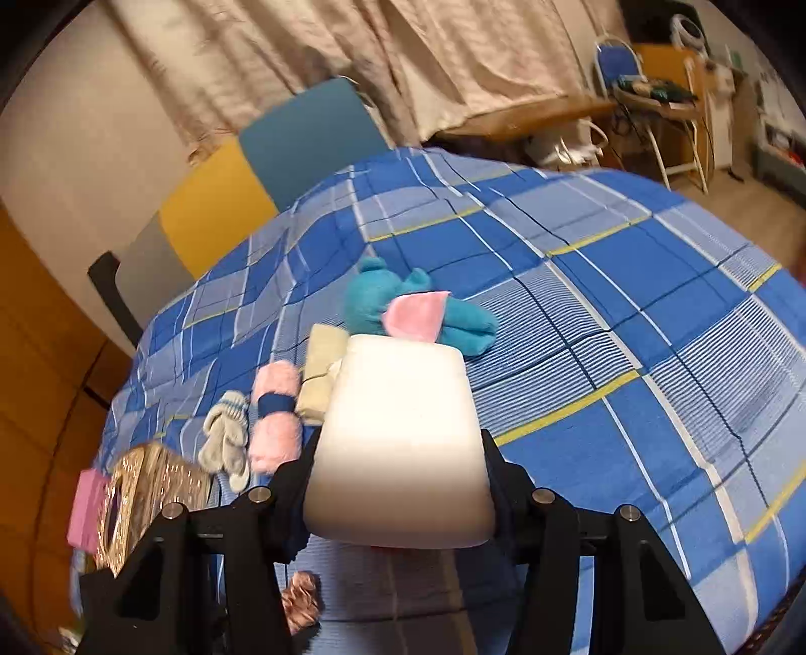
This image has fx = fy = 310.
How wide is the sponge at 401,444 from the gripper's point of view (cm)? roughly 5.4 centimetres
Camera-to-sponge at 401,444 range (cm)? roughly 9.5 centimetres
